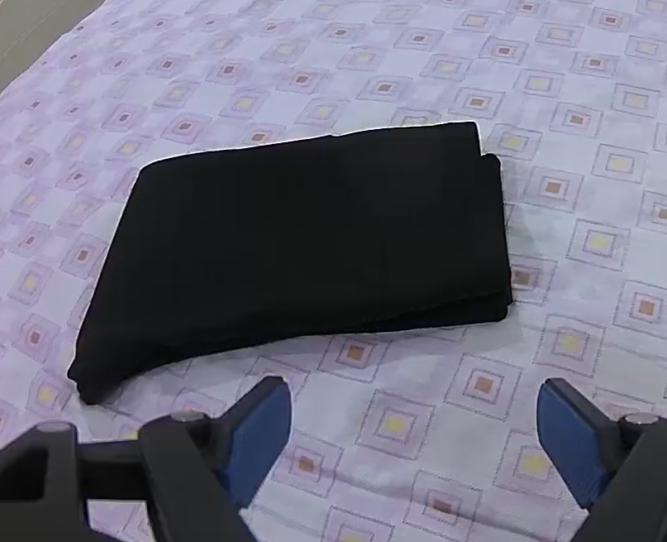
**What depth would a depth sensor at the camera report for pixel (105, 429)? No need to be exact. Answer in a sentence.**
The depth is 366 mm.

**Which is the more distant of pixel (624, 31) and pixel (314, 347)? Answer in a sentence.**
That would be pixel (624, 31).

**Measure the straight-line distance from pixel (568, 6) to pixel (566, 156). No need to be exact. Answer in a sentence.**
It comes to 202 mm.

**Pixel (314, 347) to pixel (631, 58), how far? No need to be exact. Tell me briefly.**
Estimated: 354 mm.

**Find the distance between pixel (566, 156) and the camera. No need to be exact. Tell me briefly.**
Around 410 mm.

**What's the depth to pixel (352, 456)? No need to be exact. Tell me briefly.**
About 327 mm.

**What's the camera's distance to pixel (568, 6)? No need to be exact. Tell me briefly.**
Roughly 509 mm.

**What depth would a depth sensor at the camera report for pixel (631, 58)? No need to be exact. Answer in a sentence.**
Its depth is about 452 mm.

